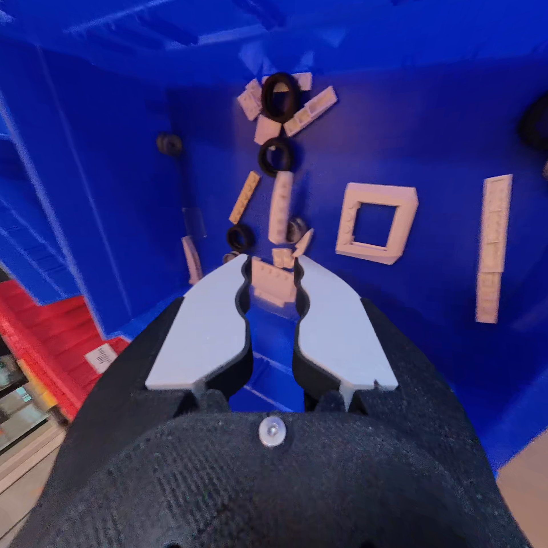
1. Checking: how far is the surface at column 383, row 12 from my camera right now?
about 3.1 inches
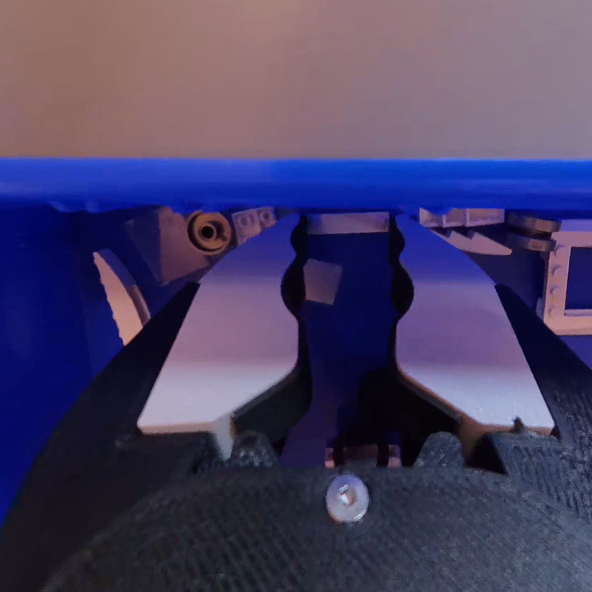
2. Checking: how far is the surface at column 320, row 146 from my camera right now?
about 5.4 inches
